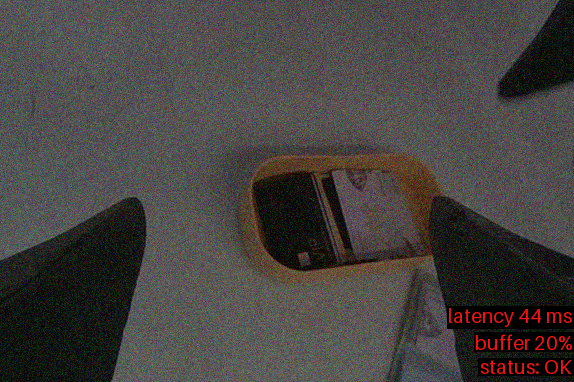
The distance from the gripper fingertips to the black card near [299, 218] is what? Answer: 26.7 cm.
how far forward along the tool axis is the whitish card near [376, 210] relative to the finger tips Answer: 15.9 cm.
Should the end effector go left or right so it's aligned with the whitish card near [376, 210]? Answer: Right.
